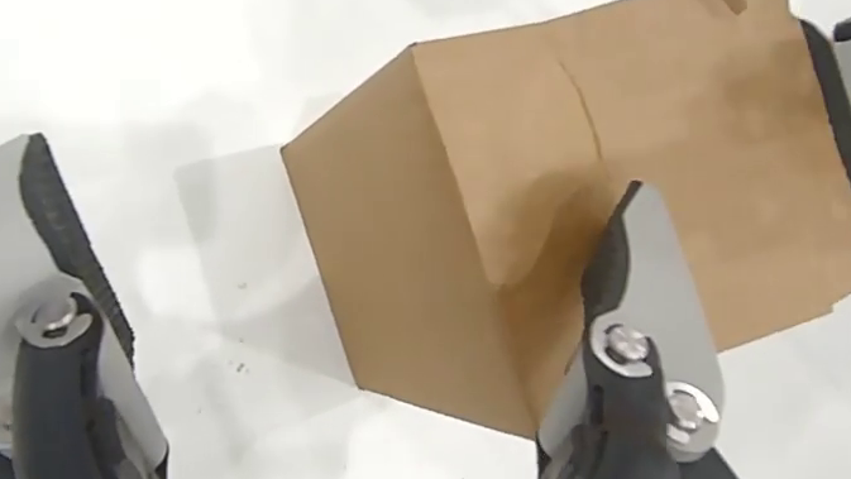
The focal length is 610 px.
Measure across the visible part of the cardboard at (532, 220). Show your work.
Physical size ≈ 13.4 cm
Endpoints: (326, 287), (829, 124)
Size in the image = √((829 − 326)² + (287 − 124)²) = 529 px
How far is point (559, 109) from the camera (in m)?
0.12
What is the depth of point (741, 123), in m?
0.14
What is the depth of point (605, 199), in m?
0.12
